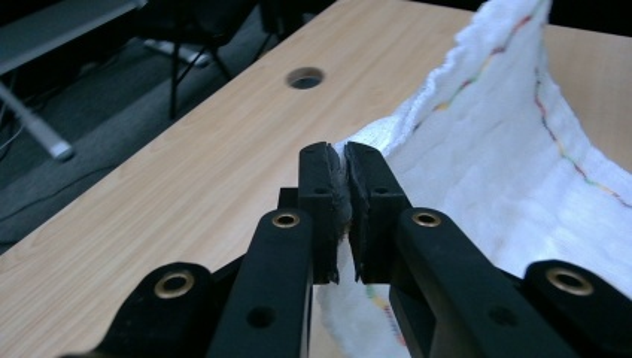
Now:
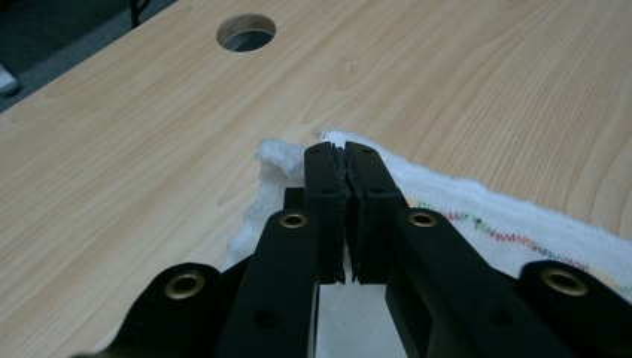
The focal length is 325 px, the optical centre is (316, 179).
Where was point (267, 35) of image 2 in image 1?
[316, 79]
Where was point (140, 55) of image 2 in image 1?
[238, 96]
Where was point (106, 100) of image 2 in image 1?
[223, 123]
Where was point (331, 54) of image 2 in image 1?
[363, 86]
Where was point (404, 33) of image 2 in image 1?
[408, 70]
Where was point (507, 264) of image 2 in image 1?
[489, 184]
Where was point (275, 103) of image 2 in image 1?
[332, 116]
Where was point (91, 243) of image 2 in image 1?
[236, 198]
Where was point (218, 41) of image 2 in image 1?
[286, 84]
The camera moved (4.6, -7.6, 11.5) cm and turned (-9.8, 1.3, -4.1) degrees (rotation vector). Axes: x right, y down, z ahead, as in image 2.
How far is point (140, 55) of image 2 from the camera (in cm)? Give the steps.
Match in image 1: (238, 96)
Lens distortion: small
Without the rotation = (238, 96) rotated by (9.8, -1.3, 4.1) degrees = (234, 27)
Disparity in x = 234 - 140 = 94 px
Pixels from centre = 234 - 316 = -82 px
Depth = (focal length * move right - pixels from centre * move ahead) / disparity = (325 * 4.6 - (-82) * 11.5) / 94 = (1495 - (-943)) / 94 = 2438 / 94 = 25.9 cm
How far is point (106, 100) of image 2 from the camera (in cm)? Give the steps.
Match in image 1: (223, 123)
Lens distortion: small
Without the rotation = (223, 123) rotated by (9.8, -1.3, 4.1) degrees = (217, 56)
Disparity in x = 217 - 106 = 111 px
Pixels from centre = 217 - 316 = -99 px
Depth = (focal length * move right - pixels from centre * move ahead) / disparity = (325 * 4.6 - (-99) * 11.5) / 111 = (1495 - (-1138.5)) / 111 = 2633.5 / 111 = 23.7 cm
